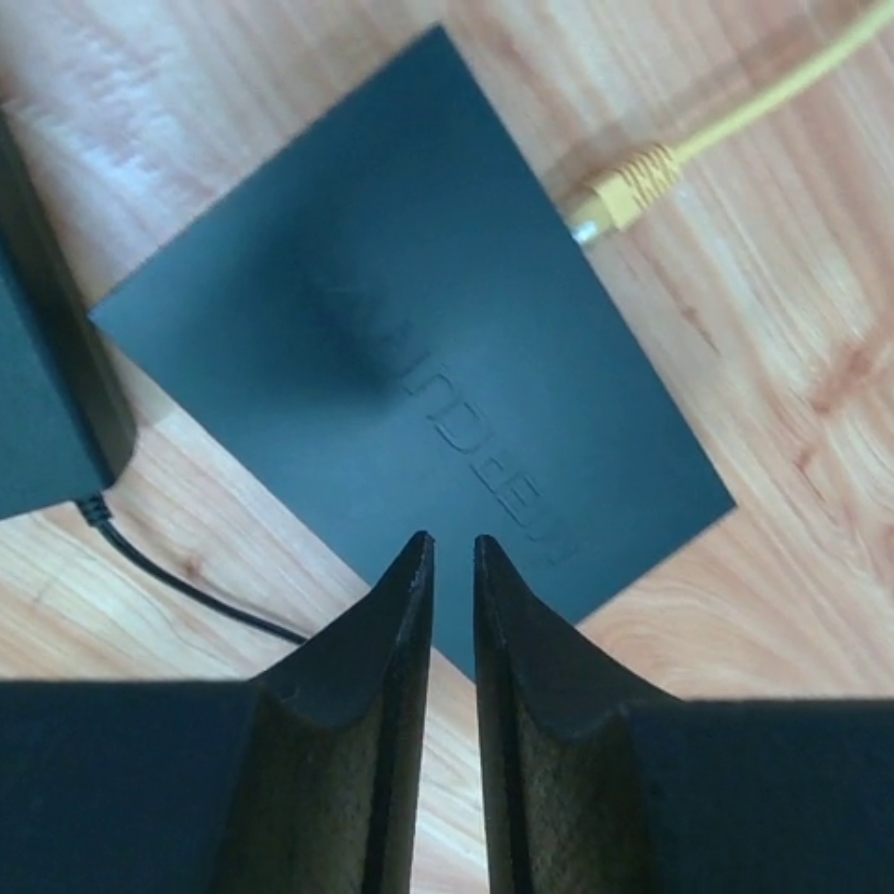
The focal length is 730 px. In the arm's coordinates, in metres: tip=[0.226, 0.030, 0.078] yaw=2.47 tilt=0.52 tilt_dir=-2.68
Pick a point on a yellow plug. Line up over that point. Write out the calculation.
Yellow plug: at (623, 192)
Where the gripper would land: (413, 465)
Gap right in the picture ≈ 0.057 m
Gap up in the picture ≈ 0.067 m
Picture right, in the arm's axes = (cos(yaw), sin(yaw)) = (cos(2.47), sin(2.47)) = (-0.783, 0.622)
Picture up, in the arm's axes = (-sin(yaw), cos(yaw)) = (-0.622, -0.783)
Move = gap right × picture right + gap up × picture up = 0.057 × (-0.783, 0.622) + 0.067 × (-0.622, -0.783) = (-0.086, -0.017) m
New position = tip + move = (0.226, 0.030) + (-0.086, -0.017) = (0.140, 0.013) m
Distance to move = √((-0.086)² + (-0.017)²) = 0.088 m
Lined up already (within 0.02 m)? 0.088 ≥ 0.02, so no
